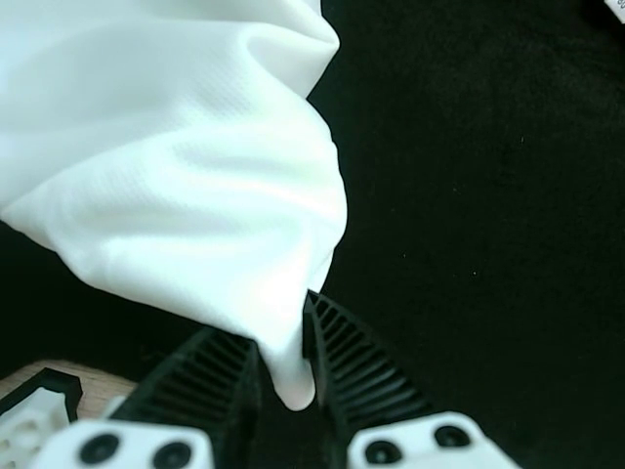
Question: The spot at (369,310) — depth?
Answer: Roughly 20.3 centimeters.

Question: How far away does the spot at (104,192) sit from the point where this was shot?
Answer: Its depth is about 11.9 centimeters.

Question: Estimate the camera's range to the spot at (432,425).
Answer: 7.7 centimeters.

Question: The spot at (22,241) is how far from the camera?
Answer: Approximately 16.7 centimeters.

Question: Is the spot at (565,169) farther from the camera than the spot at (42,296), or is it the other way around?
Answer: It would be the spot at (565,169).

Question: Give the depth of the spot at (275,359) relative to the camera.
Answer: About 11.4 centimeters from the camera.

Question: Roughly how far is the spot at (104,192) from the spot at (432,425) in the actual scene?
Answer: Roughly 9.7 centimeters in a straight line.

